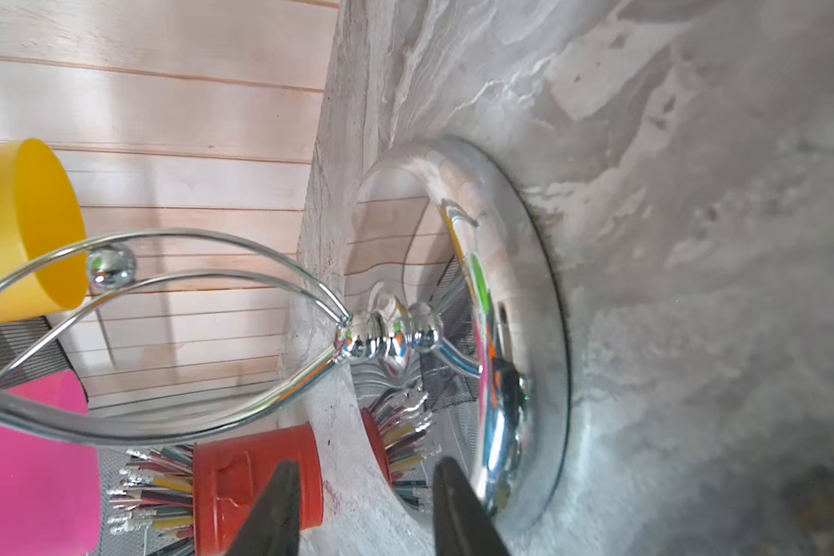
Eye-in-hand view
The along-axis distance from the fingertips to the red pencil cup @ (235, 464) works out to 8 in.
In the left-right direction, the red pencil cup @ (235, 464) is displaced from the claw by 5 in to the left.
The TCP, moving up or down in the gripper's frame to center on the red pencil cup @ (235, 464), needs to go 11 in down.
